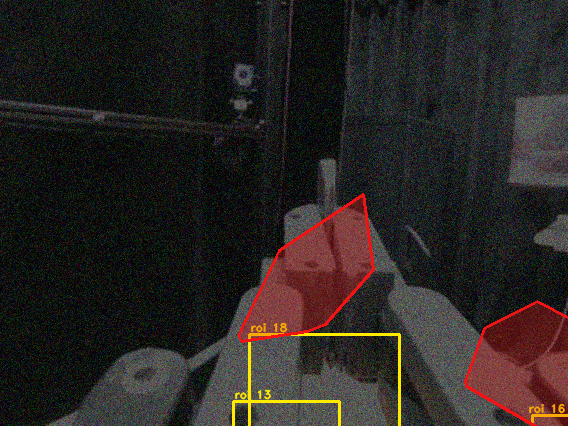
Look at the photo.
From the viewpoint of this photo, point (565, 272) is 1.6 m away.
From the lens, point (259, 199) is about 1.6 m away.
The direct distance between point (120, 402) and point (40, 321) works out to 1.3 m.
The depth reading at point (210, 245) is 1.5 m.
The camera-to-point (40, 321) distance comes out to 1.1 m.
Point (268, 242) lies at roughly 1.6 m from the camera.
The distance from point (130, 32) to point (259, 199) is 0.7 m.
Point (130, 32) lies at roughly 1.2 m from the camera.
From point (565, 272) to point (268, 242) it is 1.3 m.
